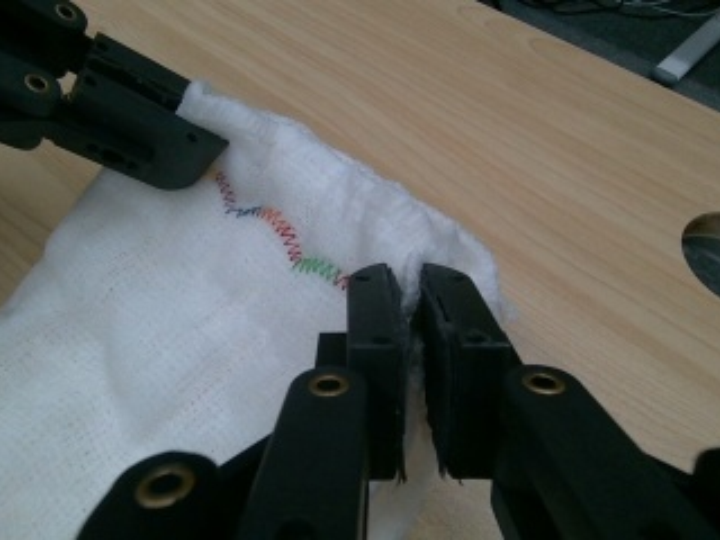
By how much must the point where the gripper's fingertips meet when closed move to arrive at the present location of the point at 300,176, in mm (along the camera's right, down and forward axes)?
(-24, -28, 2)

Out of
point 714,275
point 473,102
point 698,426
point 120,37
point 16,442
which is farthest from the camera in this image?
point 120,37

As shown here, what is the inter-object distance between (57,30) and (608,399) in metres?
0.19

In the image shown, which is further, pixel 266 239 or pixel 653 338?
pixel 653 338

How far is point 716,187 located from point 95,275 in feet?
0.80

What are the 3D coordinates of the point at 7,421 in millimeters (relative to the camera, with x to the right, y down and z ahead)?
(-69, 30, 95)

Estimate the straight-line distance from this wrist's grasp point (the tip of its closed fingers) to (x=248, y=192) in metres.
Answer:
0.05

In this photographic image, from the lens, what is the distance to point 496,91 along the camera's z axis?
24.5 centimetres

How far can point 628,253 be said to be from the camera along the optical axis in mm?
192

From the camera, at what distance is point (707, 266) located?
208 millimetres

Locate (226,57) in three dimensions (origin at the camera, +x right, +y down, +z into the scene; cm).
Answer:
(-7.0, -11.1, 25.4)

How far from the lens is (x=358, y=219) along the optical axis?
0.10m

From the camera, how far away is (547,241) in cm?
19.4

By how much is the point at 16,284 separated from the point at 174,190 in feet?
0.31

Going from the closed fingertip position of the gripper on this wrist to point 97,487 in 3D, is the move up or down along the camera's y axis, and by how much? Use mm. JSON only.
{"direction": "down", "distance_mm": 33}

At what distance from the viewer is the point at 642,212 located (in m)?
0.20

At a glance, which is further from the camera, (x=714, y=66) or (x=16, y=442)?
(x=714, y=66)

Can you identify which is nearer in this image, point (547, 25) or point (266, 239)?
point (266, 239)

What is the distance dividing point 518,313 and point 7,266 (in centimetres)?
18.8

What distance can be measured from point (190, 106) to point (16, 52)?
48 mm

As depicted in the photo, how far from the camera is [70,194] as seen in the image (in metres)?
0.20

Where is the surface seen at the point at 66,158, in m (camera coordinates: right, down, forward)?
(-0.127, -0.048, 0.212)

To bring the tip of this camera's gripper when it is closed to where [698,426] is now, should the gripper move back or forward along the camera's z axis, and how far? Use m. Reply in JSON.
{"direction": "forward", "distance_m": 0.043}

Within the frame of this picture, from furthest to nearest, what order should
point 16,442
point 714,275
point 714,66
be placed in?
point 714,66, point 714,275, point 16,442

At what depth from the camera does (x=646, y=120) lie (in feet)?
0.77

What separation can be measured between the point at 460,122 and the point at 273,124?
0.14 meters

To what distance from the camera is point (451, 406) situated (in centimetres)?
7.1
